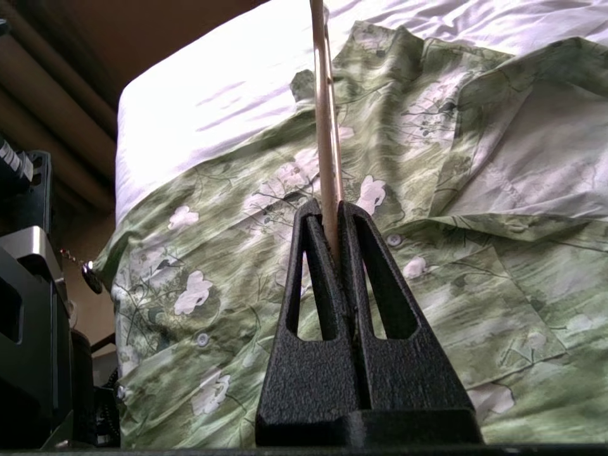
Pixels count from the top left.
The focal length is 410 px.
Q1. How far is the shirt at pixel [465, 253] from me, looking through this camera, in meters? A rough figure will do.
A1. ~0.35 m.

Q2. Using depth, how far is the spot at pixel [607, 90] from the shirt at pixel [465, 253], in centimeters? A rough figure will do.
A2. ~22 cm.

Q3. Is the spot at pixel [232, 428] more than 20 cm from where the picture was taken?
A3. Yes.

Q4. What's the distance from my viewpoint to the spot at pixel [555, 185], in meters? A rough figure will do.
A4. ~0.37 m.

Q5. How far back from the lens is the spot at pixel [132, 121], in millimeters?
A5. ~713 mm.

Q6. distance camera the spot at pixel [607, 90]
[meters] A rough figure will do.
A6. ~0.40 m.

